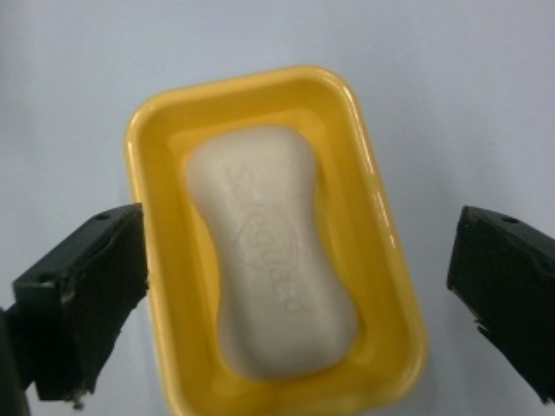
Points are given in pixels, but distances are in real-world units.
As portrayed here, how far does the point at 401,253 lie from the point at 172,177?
3.75 inches

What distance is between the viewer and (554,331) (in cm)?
6.8

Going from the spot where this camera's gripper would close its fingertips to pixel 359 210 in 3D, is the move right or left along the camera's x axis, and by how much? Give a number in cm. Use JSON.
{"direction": "right", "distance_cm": 2.9}

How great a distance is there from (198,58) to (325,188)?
93mm

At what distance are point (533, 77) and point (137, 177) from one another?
0.201m

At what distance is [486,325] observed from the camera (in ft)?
0.275

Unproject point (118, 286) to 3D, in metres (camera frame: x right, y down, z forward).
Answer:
(-0.030, 0.015, 0.070)

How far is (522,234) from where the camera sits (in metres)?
0.078

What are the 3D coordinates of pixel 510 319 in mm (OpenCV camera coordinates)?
(47, 23, 78)

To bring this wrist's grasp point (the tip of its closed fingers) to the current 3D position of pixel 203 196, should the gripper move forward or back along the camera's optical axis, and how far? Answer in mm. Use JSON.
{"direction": "forward", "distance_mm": 26}

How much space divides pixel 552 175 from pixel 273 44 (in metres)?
0.152

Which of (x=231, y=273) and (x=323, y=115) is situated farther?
(x=323, y=115)

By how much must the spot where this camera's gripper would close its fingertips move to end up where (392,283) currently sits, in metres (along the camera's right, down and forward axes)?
(0.038, 0.021, 0.025)

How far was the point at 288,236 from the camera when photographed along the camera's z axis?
0.430 feet

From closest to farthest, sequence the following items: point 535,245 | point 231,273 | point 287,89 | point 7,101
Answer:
1. point 535,245
2. point 231,273
3. point 287,89
4. point 7,101

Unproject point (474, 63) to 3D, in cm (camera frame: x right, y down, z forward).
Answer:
(10.1, -7.5, 19.8)

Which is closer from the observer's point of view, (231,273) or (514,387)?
(231,273)

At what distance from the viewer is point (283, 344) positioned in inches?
4.95

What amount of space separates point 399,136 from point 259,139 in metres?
0.084

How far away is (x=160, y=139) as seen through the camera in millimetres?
152

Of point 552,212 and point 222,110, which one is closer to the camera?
point 222,110

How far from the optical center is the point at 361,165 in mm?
145

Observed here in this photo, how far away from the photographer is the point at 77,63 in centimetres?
18.3

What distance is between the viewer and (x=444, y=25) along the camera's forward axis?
0.201m

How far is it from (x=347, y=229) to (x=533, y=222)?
0.311 feet

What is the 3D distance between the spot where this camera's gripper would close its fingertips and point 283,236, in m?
0.018

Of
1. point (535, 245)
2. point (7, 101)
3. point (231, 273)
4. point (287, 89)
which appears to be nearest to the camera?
point (535, 245)
